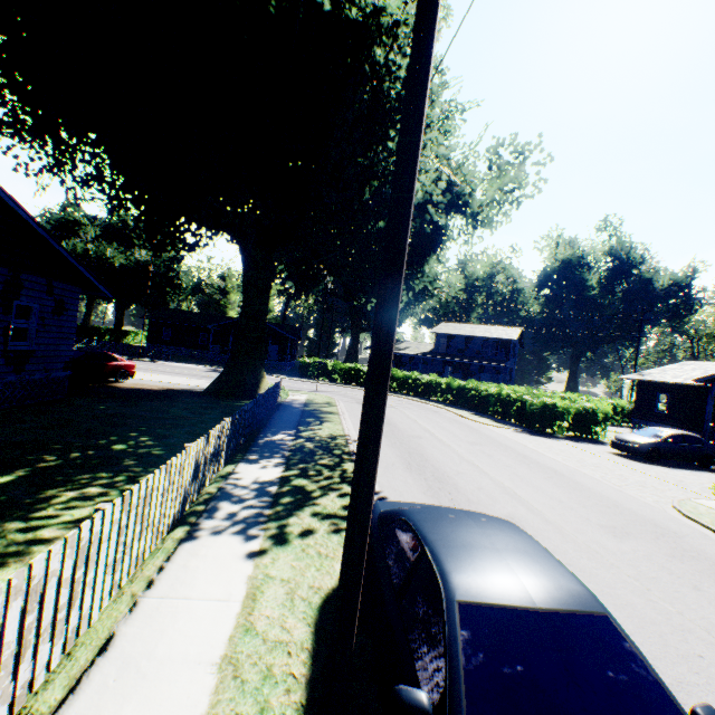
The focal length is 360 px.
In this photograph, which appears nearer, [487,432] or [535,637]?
[535,637]

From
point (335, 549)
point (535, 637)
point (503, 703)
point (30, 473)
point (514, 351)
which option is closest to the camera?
point (503, 703)

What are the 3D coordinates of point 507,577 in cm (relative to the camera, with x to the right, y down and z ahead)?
(123, 180, 293)

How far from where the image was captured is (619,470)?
14422mm

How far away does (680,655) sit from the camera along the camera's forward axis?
457cm

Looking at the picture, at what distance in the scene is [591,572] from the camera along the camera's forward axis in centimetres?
632

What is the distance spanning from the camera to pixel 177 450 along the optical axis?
32.3 feet

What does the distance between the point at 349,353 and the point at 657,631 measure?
6887 centimetres

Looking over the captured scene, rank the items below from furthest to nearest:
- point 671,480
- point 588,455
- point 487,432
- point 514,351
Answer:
point 514,351
point 487,432
point 588,455
point 671,480

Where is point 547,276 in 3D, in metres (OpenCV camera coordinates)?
(38.76, -16.48, 72.75)

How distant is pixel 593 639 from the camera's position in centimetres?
256

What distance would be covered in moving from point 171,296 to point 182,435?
187 feet

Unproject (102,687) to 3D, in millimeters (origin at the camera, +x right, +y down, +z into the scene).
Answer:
(-2217, 2868, 3105)

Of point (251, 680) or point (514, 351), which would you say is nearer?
point (251, 680)

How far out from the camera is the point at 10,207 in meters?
10.4

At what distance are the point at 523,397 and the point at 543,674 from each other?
23.0 metres

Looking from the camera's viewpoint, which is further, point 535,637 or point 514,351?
point 514,351

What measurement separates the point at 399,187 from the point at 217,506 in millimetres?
6356

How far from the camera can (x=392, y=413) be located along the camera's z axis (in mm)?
21953

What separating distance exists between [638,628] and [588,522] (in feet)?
13.2

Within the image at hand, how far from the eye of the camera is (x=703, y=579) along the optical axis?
6625 mm

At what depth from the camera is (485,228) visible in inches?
859

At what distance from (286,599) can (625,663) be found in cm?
352
